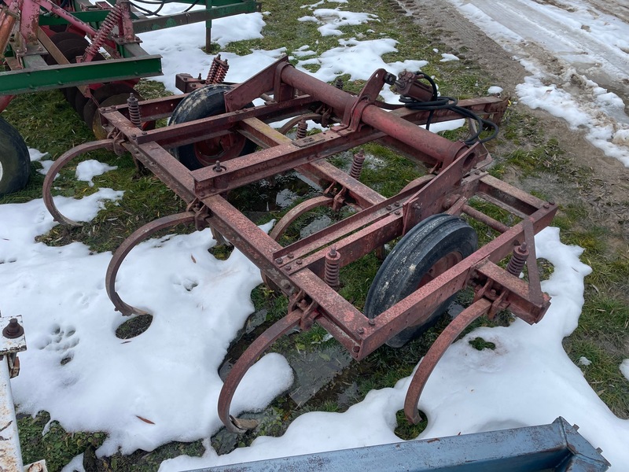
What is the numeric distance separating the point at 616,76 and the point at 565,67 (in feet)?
2.30

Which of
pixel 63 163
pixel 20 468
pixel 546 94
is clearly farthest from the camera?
pixel 546 94

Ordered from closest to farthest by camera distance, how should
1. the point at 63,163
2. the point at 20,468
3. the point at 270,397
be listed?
the point at 20,468, the point at 270,397, the point at 63,163

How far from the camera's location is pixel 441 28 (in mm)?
8617

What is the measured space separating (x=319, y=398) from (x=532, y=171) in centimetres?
357

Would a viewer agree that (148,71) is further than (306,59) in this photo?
No

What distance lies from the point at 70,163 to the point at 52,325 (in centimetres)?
222

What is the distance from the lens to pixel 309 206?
10.8 ft

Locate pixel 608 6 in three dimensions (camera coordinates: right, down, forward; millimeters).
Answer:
(5670, -4413, 9430)

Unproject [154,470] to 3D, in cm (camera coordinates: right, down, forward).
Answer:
(-84, 123, 257)

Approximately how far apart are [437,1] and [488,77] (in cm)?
389

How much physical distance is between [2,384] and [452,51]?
7667mm

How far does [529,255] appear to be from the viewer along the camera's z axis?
9.16ft

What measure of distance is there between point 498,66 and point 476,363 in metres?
5.57

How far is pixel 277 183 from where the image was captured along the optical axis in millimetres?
4828

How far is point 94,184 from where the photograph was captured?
4586 millimetres

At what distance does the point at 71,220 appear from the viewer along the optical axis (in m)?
4.06

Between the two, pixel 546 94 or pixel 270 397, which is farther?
pixel 546 94

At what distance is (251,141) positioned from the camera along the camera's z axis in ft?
14.3

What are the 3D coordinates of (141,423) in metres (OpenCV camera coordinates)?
(-0.96, 1.04, 2.71)

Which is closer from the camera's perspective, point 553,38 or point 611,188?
point 611,188

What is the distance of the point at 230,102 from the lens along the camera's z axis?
398 cm

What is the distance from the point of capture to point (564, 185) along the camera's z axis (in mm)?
5008
